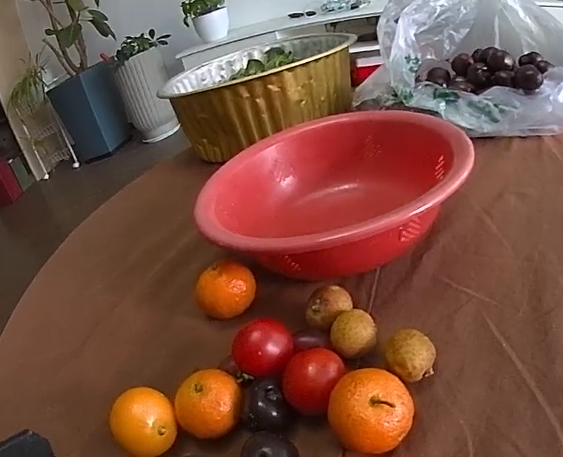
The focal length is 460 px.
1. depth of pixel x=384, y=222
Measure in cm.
about 23.2 cm
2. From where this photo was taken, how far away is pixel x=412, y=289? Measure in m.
about 0.270 m
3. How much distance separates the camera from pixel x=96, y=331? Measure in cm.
about 33.9 cm
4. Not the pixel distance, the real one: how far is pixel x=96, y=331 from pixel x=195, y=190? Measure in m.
about 0.202 m
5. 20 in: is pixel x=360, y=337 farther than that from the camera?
no
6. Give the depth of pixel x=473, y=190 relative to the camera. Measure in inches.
about 13.6 in
